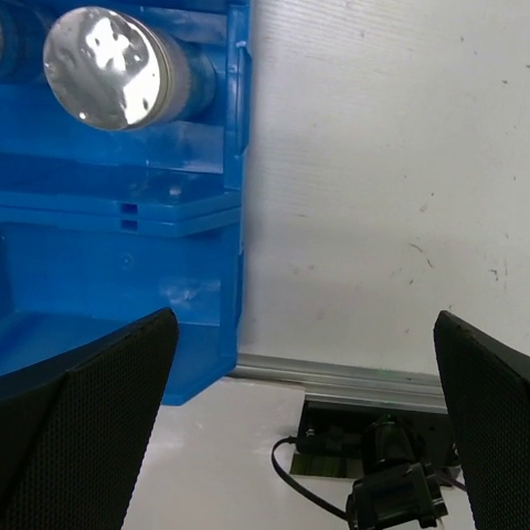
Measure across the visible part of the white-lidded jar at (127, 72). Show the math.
True size ≈ 5.4 cm
Edges: (101, 128), (148, 28)
Apparent size = √((148 - 101)² + (128 - 28)²) = 110 px
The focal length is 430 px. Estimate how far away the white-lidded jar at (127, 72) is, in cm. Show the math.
Distance = focal length · true size / apparent size = 430 · 5.4 / 110 = 21.1 cm
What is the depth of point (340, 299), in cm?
43.4
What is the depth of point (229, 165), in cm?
32.6
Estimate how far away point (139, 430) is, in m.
0.121
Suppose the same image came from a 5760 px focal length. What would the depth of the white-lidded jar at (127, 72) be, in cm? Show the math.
Distance = focal length · true size / apparent size = 5760 · 5.4 / 110 = 282.8 cm
